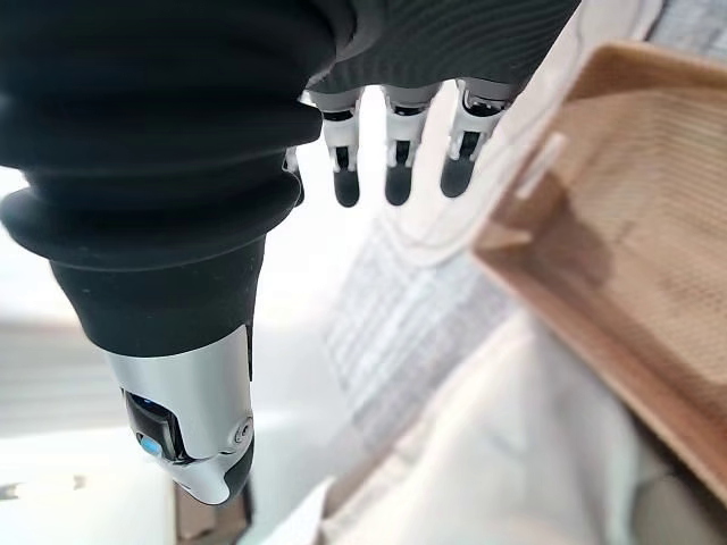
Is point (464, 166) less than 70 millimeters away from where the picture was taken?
No.
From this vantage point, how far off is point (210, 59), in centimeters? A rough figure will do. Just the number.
5
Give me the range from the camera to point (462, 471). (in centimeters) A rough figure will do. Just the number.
36
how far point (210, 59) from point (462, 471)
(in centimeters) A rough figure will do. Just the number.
40
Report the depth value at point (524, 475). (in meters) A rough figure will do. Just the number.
0.34
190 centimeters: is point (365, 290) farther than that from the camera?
No.
